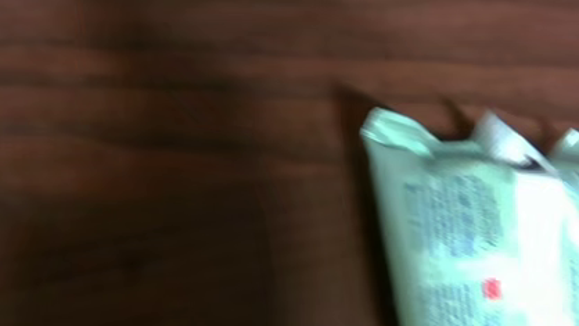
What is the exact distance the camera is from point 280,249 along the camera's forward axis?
0.127m

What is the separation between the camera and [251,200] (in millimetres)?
128

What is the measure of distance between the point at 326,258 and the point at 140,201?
0.180 ft

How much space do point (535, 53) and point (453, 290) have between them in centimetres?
10.5

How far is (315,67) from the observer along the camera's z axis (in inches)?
5.69

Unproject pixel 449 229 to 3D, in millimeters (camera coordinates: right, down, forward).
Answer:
(41, 17, 118)

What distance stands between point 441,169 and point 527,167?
1.02 inches

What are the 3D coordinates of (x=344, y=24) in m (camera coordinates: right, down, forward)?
(0.017, -0.045, 0.151)

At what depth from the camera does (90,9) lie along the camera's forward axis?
12.7cm

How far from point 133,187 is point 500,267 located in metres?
0.098

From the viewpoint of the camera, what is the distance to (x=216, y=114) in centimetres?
13.1

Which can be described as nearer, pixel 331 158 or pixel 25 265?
pixel 25 265

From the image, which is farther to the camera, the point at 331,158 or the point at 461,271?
the point at 331,158

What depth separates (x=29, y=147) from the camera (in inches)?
4.45

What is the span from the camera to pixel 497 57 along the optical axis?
0.550 feet

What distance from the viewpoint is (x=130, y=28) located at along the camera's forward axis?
0.425 ft

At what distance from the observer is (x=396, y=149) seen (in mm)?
126

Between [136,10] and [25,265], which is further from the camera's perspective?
[136,10]

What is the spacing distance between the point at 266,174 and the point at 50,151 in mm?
59

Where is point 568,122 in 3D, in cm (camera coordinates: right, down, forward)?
(10.0, -1.4, 17.0)
